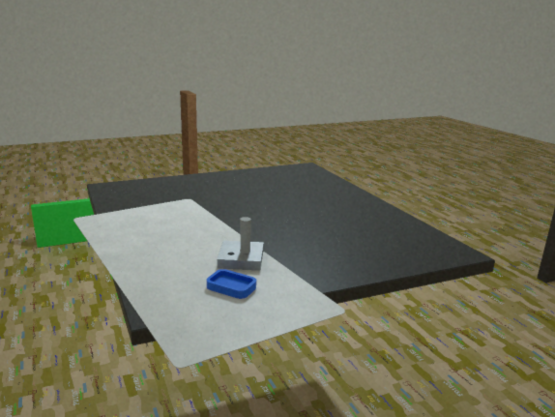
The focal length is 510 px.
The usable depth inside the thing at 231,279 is 0.4 inches.
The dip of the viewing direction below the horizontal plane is 20°.
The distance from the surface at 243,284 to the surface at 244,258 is 3.2 inches.
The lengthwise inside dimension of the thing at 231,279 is 2.8 inches.
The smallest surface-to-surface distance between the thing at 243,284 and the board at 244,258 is 1.3 inches.
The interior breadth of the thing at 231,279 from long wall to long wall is 1.8 inches.
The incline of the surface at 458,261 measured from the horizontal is 2°.
